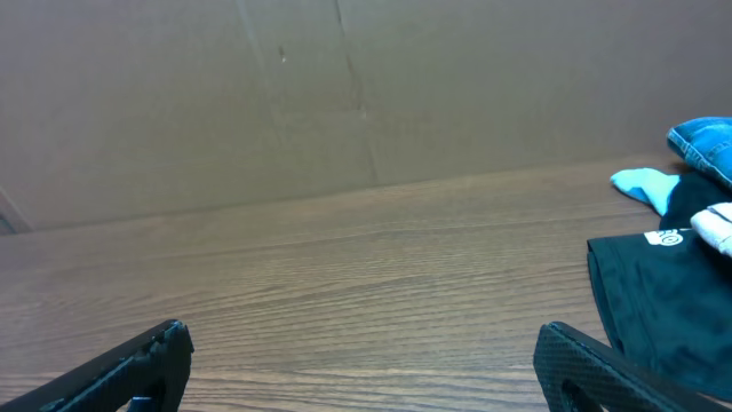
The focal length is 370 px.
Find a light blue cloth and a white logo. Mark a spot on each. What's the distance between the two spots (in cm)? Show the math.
Light blue cloth: pixel (644, 183), depth ≈ 44.1 cm
White logo: pixel (667, 238), depth ≈ 34.1 cm
Difference across the image ≈ 7.9 cm
Depth difference = 44.1 − 34.1 = 10.0 cm
Total distance = √(difference across the image² + depth difference²) = √(7.9² + 10.0²) = 12.7 cm
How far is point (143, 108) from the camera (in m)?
0.642
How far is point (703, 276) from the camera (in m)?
0.301
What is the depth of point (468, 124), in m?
0.572
